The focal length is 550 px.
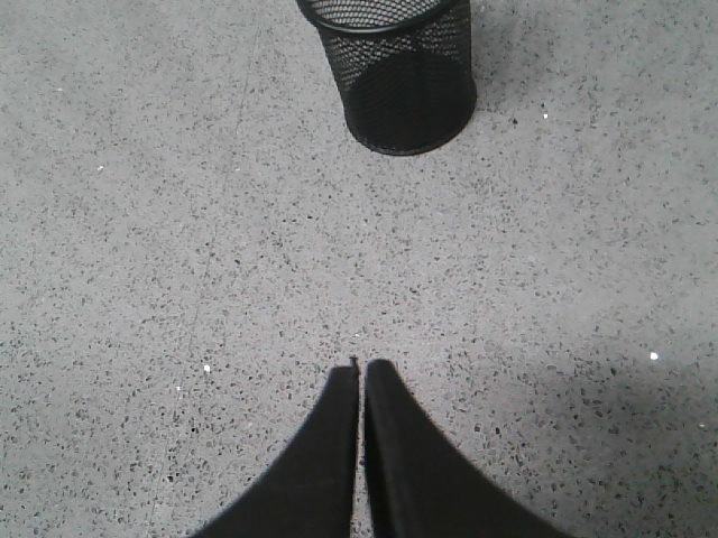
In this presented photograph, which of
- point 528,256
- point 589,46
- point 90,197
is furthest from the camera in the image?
point 90,197

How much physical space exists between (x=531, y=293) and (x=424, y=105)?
0.117m

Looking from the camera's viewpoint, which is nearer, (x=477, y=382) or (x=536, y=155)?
(x=477, y=382)

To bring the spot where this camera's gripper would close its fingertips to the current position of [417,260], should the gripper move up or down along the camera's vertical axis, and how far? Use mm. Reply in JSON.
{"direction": "up", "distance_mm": 30}

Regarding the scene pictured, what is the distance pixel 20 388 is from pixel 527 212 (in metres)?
0.296

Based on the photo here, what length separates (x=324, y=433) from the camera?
0.085 meters

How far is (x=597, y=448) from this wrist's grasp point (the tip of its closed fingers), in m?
0.165

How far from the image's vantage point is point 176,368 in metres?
0.295

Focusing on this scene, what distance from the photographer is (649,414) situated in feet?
0.789

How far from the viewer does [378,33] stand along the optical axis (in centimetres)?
24.7

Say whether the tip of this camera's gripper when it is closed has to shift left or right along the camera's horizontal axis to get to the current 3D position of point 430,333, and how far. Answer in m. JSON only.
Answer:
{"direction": "right", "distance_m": 0.033}

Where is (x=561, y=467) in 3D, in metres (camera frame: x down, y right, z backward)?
(0.090, 0.085, -0.238)

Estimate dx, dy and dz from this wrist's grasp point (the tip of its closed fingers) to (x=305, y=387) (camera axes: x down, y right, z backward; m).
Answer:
(0.034, -0.030, -0.159)

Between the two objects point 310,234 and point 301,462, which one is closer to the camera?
point 301,462

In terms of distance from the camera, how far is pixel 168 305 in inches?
12.37

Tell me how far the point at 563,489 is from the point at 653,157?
6.97 inches

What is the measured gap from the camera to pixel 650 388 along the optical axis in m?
0.245

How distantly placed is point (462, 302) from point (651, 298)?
87mm

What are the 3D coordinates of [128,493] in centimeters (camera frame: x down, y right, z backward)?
(11.5, -11.4, -27.0)

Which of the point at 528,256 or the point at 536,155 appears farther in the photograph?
the point at 536,155

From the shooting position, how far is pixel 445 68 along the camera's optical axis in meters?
0.286

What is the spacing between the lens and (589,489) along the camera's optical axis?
0.762 ft

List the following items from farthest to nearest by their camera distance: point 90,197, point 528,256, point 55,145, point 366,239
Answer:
point 55,145 → point 90,197 → point 366,239 → point 528,256

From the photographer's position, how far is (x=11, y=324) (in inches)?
12.99

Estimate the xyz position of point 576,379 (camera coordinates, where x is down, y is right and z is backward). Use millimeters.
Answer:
(56, 97, -253)

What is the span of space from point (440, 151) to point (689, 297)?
0.149 meters

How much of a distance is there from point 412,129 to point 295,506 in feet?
0.895
